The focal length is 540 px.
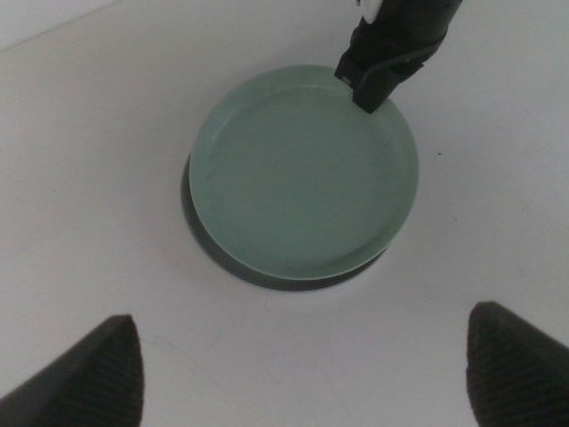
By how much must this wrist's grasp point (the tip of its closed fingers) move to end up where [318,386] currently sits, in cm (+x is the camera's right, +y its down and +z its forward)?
(2.0, 9.9, 28.5)

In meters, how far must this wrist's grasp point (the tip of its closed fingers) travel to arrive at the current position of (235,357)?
0.307

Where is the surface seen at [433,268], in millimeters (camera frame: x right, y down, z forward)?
(125, 46, 451)

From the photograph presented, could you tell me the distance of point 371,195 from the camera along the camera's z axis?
1.559 ft

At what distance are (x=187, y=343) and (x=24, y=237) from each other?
6.67 inches

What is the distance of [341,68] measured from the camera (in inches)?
15.71

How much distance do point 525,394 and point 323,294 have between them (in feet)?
1.145

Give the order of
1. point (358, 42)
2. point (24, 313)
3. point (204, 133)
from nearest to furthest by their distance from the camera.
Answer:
point (358, 42) < point (24, 313) < point (204, 133)

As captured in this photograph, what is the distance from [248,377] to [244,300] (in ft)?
0.201

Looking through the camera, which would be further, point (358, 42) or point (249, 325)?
point (249, 325)

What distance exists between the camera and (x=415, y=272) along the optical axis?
0.450 m

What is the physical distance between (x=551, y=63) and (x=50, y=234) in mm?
543

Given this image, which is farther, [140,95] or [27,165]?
[140,95]

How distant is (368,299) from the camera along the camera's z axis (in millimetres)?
438

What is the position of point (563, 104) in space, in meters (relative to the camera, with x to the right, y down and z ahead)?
(0.290, -0.113, 0.559)

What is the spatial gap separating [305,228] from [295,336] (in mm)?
96

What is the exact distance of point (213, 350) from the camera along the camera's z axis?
16.34 inches

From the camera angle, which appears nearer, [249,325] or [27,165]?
[249,325]

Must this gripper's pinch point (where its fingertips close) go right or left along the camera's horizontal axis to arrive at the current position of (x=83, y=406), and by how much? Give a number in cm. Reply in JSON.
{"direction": "left", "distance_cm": 3.9}

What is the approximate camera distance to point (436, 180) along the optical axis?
1.630 ft

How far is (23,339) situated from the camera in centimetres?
41.3

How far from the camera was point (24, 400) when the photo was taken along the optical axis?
0.083 m

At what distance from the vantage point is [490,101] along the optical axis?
557mm

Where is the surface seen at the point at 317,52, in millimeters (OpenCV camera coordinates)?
(36, -177, 593)

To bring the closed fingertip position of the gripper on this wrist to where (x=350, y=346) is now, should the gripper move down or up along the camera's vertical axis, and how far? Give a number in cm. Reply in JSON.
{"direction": "down", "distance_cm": 7.3}

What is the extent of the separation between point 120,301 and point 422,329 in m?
0.242

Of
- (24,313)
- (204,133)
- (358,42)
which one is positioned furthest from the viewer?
(204,133)
